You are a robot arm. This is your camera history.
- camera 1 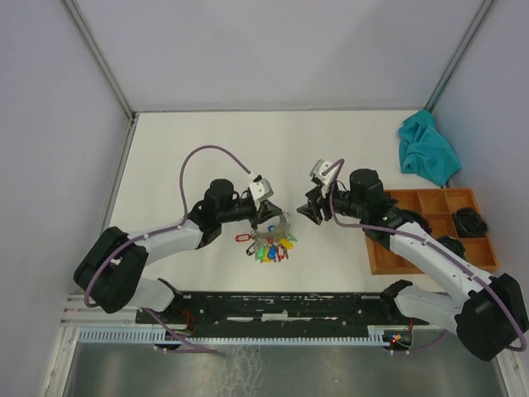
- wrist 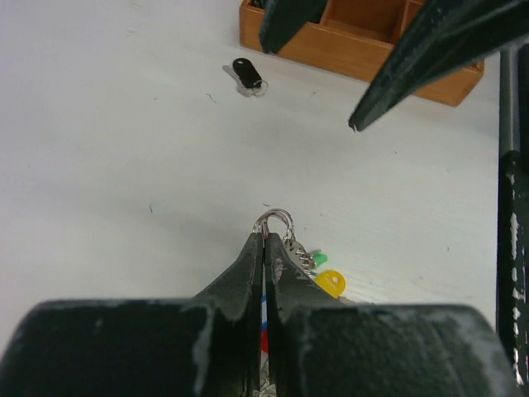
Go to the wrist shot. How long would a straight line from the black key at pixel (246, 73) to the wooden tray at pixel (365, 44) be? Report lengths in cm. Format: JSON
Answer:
{"estimate_cm": 12.7}
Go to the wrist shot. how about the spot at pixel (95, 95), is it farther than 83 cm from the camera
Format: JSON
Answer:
{"estimate": false}
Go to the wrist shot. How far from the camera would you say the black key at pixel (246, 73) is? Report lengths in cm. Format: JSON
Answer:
{"estimate_cm": 35.4}
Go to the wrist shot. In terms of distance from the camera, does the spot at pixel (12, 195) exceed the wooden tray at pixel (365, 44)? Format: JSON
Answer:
{"estimate": false}
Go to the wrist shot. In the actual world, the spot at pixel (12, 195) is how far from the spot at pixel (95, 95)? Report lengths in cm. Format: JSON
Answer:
{"estimate_cm": 12.5}
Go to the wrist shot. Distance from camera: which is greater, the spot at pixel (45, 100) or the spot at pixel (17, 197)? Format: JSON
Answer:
{"estimate": "spot at pixel (45, 100)"}
